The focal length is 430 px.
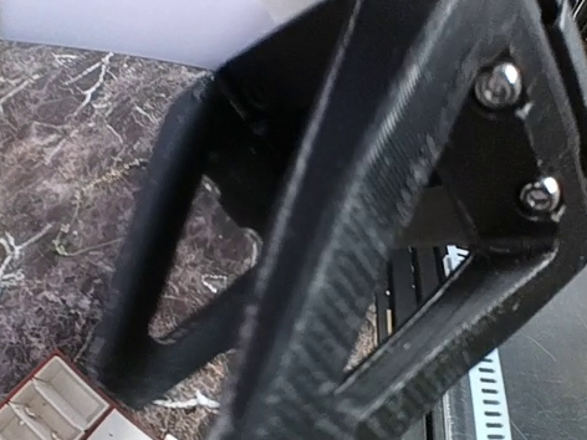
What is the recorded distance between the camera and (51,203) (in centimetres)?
37.2

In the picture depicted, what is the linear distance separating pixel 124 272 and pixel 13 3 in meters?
0.839

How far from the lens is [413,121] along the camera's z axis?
4.8 cm

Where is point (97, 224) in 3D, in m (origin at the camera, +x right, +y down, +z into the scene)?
(-0.182, 0.003, 0.370)

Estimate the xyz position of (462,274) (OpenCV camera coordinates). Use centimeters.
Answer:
(3.0, 1.0, 7.2)

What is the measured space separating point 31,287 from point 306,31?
0.329 metres

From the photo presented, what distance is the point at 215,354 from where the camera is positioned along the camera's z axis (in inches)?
3.69

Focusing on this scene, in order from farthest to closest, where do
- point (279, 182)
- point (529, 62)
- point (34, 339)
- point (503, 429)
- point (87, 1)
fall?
point (87, 1)
point (503, 429)
point (34, 339)
point (279, 182)
point (529, 62)

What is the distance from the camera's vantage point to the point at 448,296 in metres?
0.067

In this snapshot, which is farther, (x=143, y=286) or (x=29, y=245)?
(x=29, y=245)

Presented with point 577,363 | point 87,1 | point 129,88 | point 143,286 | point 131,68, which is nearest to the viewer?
point 143,286

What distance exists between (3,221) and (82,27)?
0.472 meters

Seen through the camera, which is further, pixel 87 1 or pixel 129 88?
pixel 87 1

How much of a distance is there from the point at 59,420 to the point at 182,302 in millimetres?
139

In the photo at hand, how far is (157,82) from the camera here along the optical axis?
56.0cm

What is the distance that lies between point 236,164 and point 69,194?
0.351 meters

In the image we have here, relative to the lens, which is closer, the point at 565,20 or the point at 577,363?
the point at 565,20

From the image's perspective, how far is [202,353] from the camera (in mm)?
91

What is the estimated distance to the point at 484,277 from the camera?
0.225 ft

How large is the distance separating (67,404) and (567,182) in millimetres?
291

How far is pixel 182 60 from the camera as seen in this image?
687 mm

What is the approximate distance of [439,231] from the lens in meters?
0.102

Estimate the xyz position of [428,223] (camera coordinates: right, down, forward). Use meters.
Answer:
(0.033, 0.001, 0.102)
